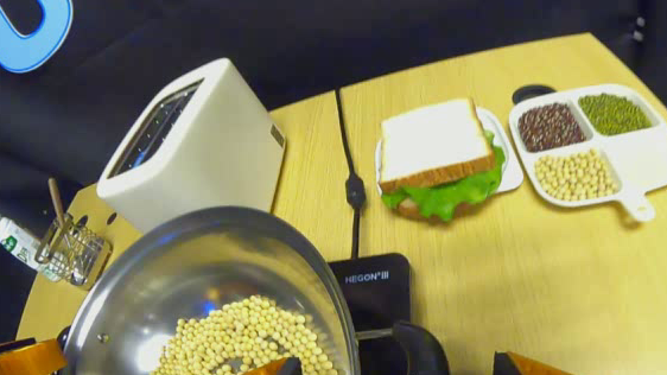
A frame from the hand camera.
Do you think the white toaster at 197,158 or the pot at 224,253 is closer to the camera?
pot
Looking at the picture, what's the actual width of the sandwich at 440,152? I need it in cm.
10.6
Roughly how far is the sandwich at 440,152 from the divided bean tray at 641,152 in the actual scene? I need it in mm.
186
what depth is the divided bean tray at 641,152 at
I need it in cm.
29.1
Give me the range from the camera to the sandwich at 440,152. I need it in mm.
327
